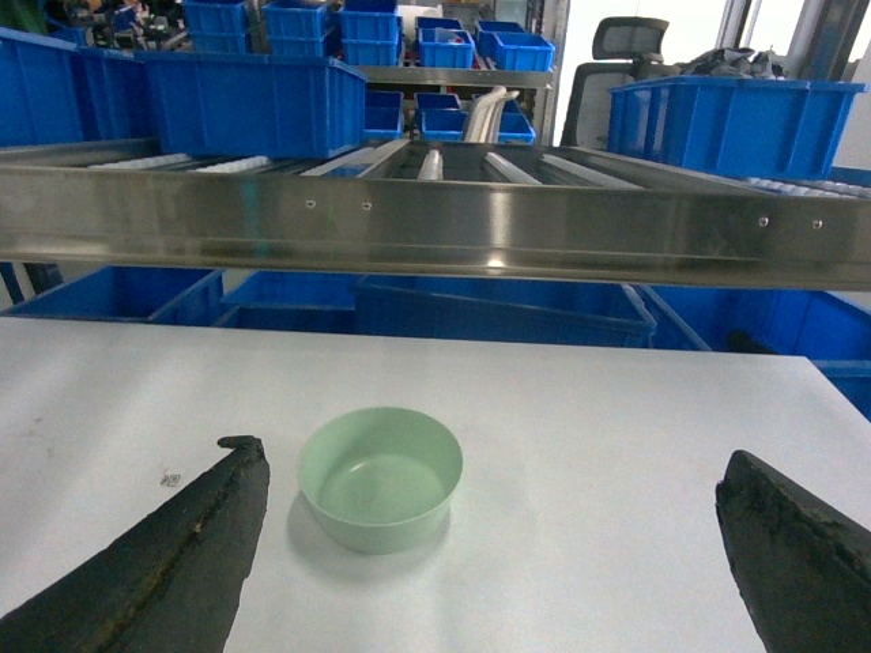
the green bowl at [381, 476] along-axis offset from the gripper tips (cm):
24.4
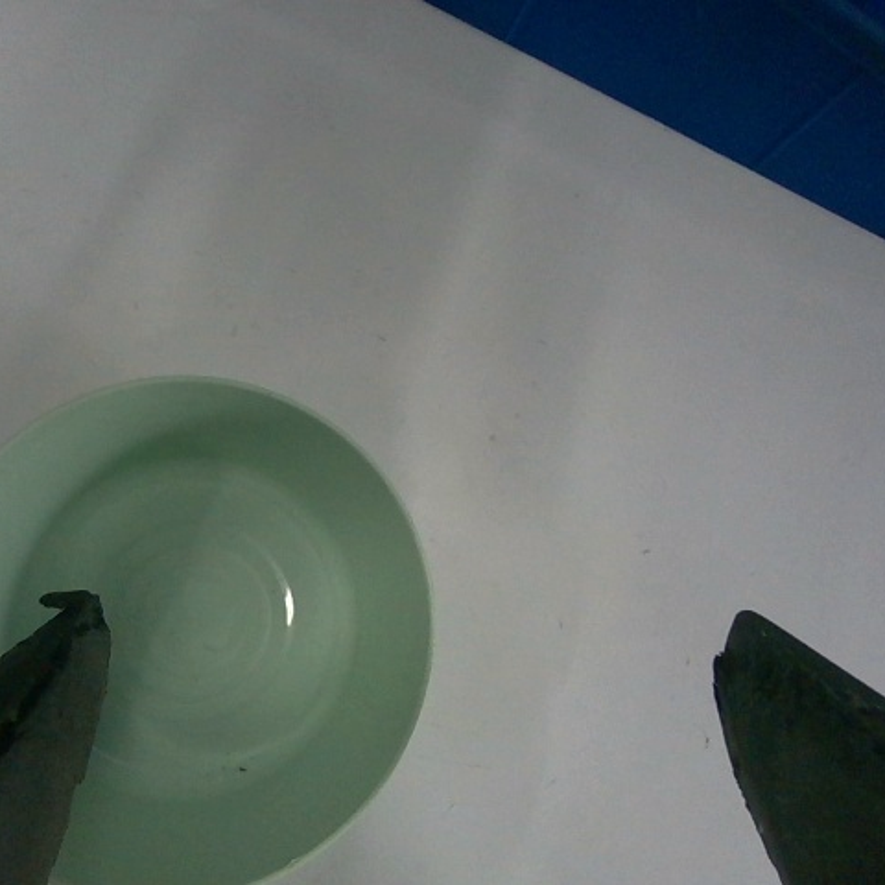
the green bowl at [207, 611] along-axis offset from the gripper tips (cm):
8.0
